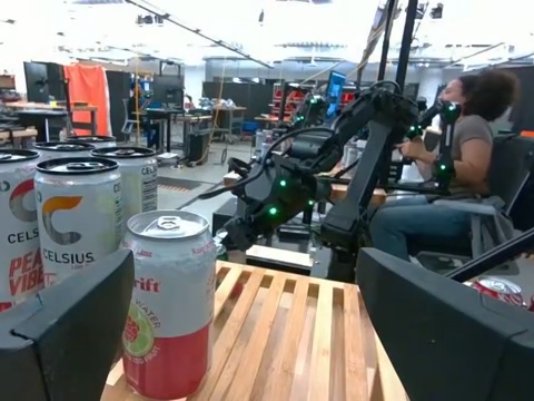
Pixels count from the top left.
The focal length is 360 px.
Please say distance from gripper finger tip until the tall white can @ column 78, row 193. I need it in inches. 6 inches
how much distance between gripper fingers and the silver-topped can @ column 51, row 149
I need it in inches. 10 inches
